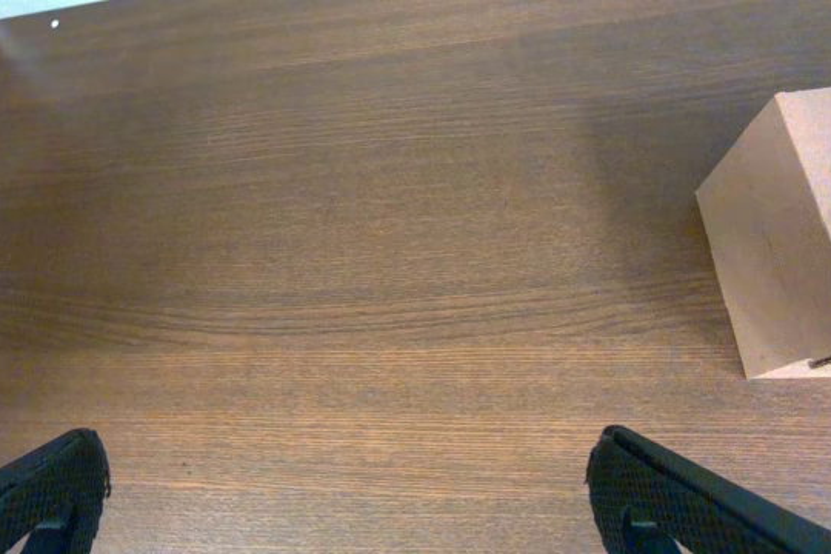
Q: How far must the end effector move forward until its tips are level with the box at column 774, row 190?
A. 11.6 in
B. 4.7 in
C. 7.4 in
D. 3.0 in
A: C
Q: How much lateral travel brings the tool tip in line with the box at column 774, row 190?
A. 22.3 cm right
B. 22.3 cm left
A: A
